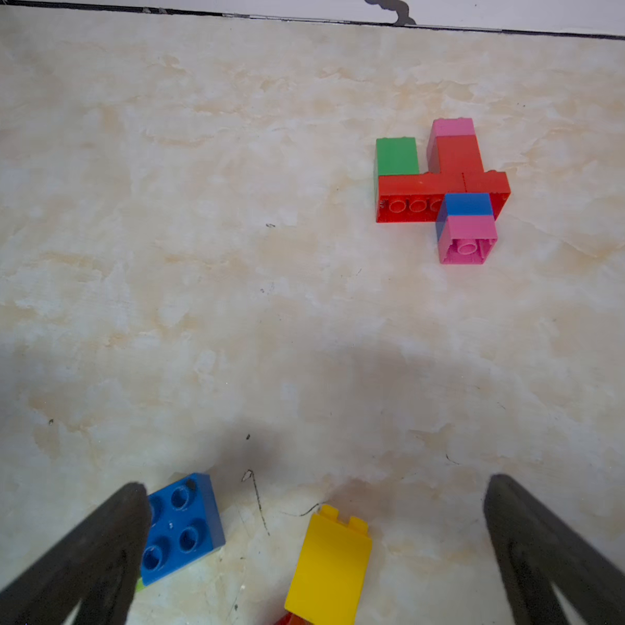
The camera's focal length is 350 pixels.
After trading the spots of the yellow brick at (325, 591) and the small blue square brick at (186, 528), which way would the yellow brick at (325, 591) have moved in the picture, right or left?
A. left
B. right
A
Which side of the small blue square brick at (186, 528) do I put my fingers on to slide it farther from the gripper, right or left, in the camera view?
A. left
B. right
B
